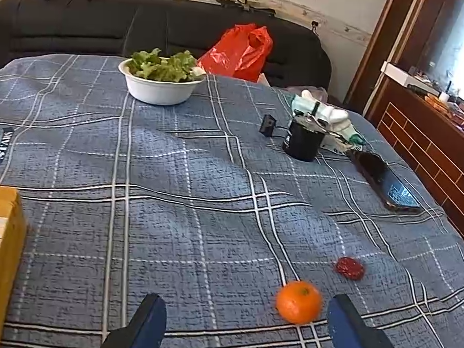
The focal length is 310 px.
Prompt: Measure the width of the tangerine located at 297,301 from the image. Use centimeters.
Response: 3.9 centimeters

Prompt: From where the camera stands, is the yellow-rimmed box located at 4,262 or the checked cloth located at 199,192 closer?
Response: the yellow-rimmed box

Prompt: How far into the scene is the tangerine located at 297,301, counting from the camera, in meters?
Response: 0.236 meters

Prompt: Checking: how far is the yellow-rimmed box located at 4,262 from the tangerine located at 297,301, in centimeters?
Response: 23.1 centimeters

